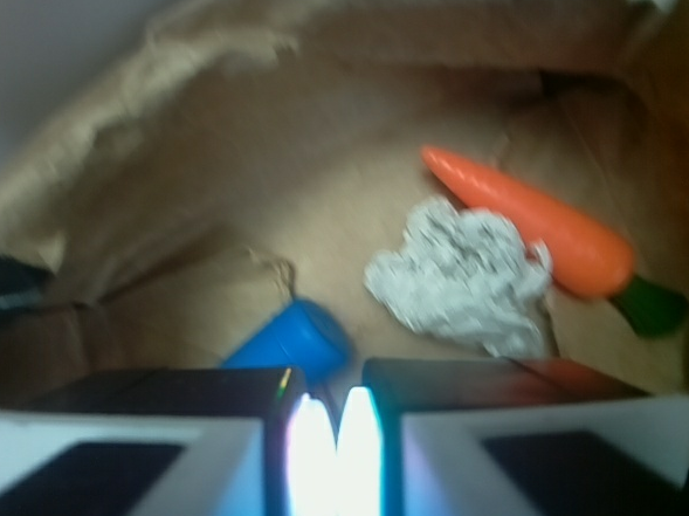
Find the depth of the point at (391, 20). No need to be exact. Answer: 11 centimeters
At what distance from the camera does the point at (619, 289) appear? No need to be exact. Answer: 15 centimeters
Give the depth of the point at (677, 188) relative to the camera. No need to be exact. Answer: 16 centimeters
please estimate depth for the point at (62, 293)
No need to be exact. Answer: 15 centimeters
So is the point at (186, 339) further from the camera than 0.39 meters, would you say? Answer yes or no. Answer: No
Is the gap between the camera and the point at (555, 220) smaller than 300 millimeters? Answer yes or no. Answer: Yes
